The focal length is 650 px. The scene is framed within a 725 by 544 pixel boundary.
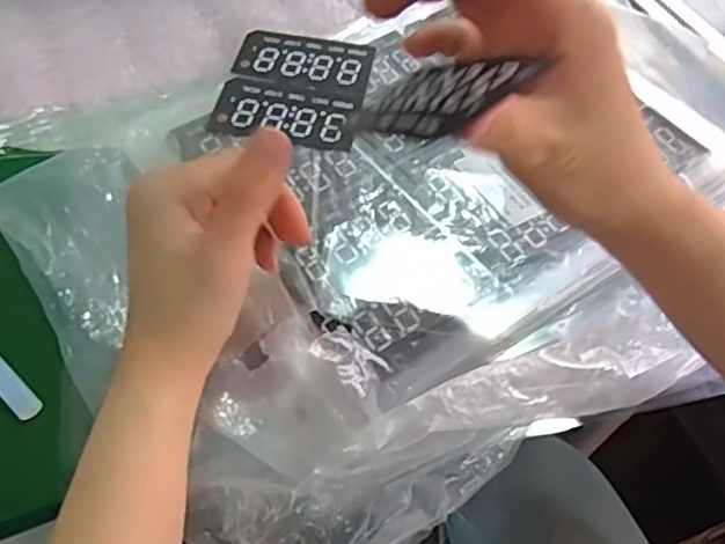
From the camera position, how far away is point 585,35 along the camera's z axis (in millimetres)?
228

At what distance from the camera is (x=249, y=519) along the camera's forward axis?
285 mm

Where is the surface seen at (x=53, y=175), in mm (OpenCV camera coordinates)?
(-183, -57, 385)

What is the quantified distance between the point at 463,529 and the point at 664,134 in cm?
34.4

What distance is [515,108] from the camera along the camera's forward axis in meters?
0.219

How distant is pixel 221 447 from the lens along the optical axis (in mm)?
306

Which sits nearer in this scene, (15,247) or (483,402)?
(483,402)

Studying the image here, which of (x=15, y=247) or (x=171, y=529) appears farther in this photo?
(x=15, y=247)

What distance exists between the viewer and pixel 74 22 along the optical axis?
460mm

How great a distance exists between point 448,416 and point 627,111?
0.144 meters

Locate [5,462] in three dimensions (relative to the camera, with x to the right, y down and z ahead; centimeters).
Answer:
(-16.3, 8.7, 29.7)

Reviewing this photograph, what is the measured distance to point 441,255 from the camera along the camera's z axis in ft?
1.183

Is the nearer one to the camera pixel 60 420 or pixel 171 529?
pixel 171 529

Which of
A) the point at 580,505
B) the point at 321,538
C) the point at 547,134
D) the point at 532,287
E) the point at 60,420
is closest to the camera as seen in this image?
the point at 547,134

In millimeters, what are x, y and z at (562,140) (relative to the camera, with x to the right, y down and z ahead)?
(71, -47, 230)

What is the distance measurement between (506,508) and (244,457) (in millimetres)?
285

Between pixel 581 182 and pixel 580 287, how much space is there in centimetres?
12.9

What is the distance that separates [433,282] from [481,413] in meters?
0.085

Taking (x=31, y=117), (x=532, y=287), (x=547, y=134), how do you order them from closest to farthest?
1. (x=547, y=134)
2. (x=532, y=287)
3. (x=31, y=117)

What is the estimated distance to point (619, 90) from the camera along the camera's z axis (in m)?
0.238

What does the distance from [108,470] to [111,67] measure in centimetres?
29.1

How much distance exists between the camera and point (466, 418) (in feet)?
0.942

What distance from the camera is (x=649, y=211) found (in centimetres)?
24.6
